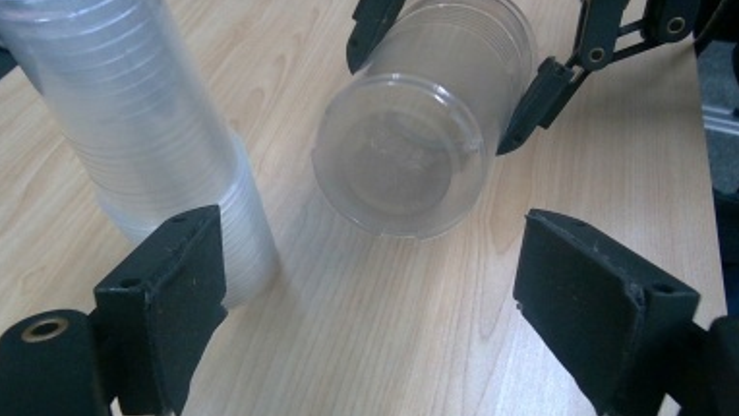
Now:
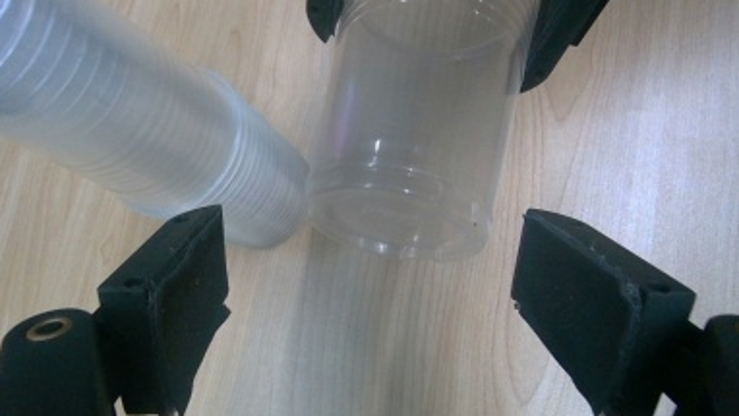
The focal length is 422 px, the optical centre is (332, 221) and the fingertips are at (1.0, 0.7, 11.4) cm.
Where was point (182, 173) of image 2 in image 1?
[174, 194]
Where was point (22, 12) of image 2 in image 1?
[124, 5]
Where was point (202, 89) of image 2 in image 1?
[220, 133]
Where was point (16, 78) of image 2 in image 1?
[88, 48]
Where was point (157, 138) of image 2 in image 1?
[169, 153]
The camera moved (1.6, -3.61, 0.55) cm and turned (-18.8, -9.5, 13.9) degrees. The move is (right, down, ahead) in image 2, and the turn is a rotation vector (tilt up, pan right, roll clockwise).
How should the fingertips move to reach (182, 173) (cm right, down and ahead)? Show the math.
Match in image 1: (174, 194)
Lens distortion: small
With the camera's turn undone = (174, 194) rotated by (18.8, 9.5, -13.9) degrees = (224, 85)
Disparity in y = 85 − 173 = -88 px
Pixels from centre = 85 − 221 = -136 px
Depth = (focal length × move down − pixels from centre × move ahead) ÷ disparity = (422 × (-3.61) − (-136) × 0.55) ÷ (-88) = (-1523.42 − (-74.8)) ÷ (-88) = -1448.62 ÷ (-88) = 16.5 cm
Right of the camera = (x − centre x) × depth ÷ focal length = (182 − 332) × 16.5 ÷ 422 = -5.9 cm
Down from the camera = (y − centre y) × depth ÷ focal length = (173 − 221) × 16.5 ÷ 422 = -1.9 cm
Offset = (right, down, depth) − fingertips = (-5.9, -1.9, 16.5) − (1.0, 0.7, 11.4) = (-6.9, -2.6, 5.1) cm
Between the fingers? no
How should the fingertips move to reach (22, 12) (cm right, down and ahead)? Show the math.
Match in image 1: (124, 5)
Lens distortion: small
With the camera's turn undone = (124, 5) rotated by (18.8, 9.5, -13.9) degrees = (100, -117)
Disparity in y = -117 − 12 = -129 px
Pixels from centre = -117 − 221 = -338 px
Depth = (focal length × move down − pixels from centre × move ahead) ÷ disparity = (422 × (-3.61) − (-338) × 0.55) ÷ (-129) = (-1523.42 − (-185.9)) ÷ (-129) = -1337.52 ÷ (-129) = 10.4 cm
Right of the camera ≈ -7.8 cm
Down from the camera ≈ -5.3 cm
Offset = (right, down, depth) − fingertips = (-7.8, -5.3, 10.4) − (1.0, 0.7, 11.4) = (-8.8, -6.0, -1.0) cm
Between the fingers? no
